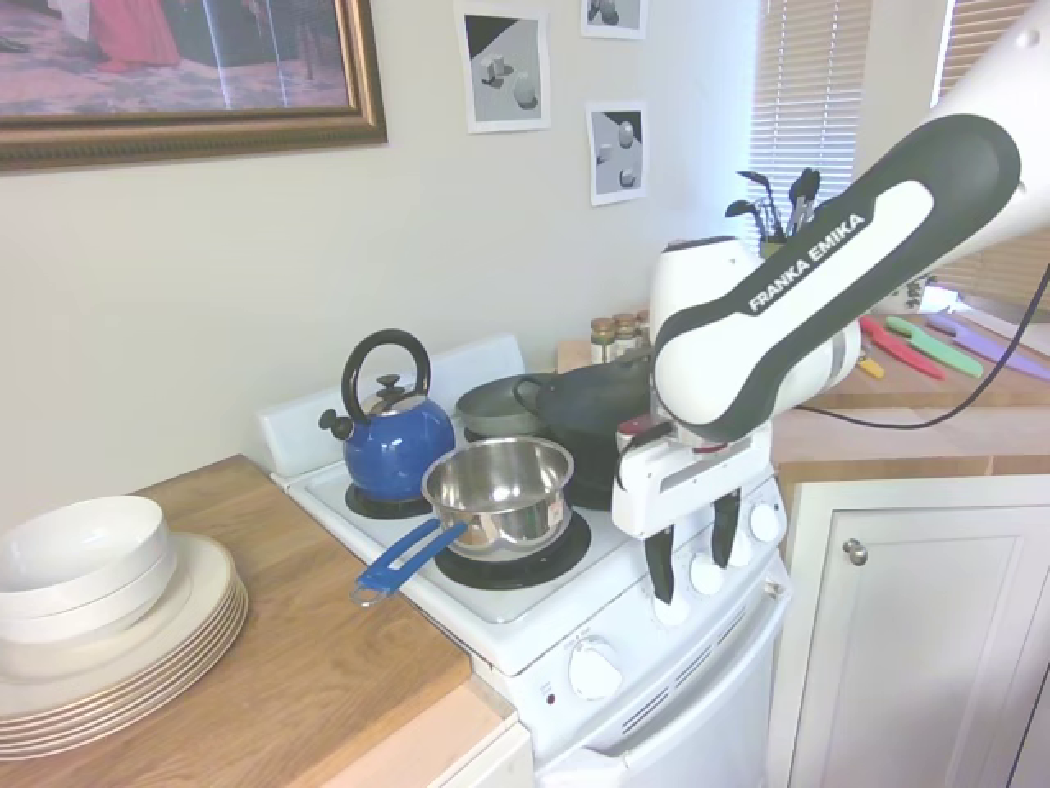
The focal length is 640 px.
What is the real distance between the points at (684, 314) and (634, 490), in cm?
18.0
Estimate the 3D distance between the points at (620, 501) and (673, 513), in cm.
5.6
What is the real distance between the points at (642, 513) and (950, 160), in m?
0.35
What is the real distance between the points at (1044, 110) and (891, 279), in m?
0.10
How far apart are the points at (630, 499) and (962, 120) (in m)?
0.36
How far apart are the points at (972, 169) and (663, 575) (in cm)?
43.3
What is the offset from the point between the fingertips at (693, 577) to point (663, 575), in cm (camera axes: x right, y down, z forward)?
-4.0, -1.4, -4.3
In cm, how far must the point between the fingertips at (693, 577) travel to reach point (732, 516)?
7.6
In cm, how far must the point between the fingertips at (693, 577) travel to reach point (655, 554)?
7.8
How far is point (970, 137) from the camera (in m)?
0.32
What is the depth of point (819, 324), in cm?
38.2
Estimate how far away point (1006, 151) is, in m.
0.31
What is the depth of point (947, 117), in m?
0.33
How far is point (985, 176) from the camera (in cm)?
31.6
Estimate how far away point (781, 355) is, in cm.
40.2
